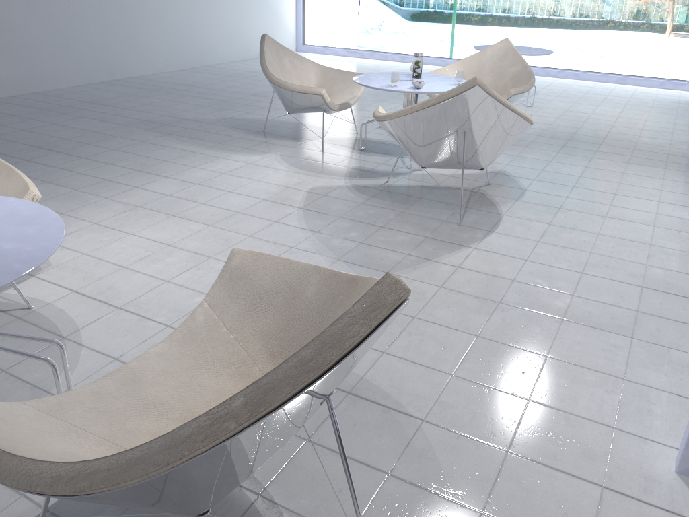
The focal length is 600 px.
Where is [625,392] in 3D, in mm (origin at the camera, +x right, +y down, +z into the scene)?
(901, 430, 1913)

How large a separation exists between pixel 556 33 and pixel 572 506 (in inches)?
375

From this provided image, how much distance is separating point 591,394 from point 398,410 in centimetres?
63

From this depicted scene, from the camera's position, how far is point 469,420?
1.77 meters

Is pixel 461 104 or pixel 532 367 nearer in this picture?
pixel 532 367

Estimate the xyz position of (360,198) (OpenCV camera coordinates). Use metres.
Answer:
(0.10, -0.35, 3.51)

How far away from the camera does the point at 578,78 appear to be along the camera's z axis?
813 centimetres

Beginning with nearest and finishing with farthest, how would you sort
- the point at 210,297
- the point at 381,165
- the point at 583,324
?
the point at 210,297 < the point at 583,324 < the point at 381,165

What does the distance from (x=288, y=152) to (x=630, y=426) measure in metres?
3.14

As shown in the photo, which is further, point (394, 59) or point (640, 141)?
point (394, 59)

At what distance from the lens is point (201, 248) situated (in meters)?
2.80

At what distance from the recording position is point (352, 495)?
1.17 metres

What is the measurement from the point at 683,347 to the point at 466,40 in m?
9.08

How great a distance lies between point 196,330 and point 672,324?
5.98 feet

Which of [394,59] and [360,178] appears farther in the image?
[394,59]

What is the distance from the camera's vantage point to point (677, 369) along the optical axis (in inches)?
80.3

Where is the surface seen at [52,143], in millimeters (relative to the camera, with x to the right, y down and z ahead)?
(-2134, -837, 4356)

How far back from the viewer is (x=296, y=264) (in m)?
1.61

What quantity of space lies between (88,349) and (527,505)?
147 centimetres

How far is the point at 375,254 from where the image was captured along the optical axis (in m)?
2.80

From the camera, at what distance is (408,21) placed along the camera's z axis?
1060cm

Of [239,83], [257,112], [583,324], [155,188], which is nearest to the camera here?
[583,324]

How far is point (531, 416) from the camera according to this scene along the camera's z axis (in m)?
1.79
